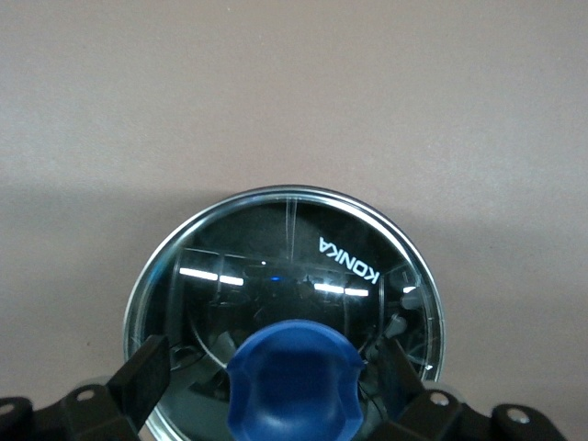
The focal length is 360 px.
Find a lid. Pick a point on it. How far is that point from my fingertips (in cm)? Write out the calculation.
Where the fingertips would meet: at (274, 359), depth ≈ 16.4 cm
Lid: at (274, 254), depth ≈ 19.2 cm
Ahead = object depth − fingertip depth = 19.2 − 16.4 = 2.8 cm
Right of the fingertips ≈ -0.2 cm
Down from the fingertips ≈ -4.6 cm
Total distance = √(ahead² + right² + down²) = √(2.8² + (-0.2)² + (-4.6)²) = 5.4 cm
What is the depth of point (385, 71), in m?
0.265
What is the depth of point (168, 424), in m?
0.190
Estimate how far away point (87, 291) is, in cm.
26.4
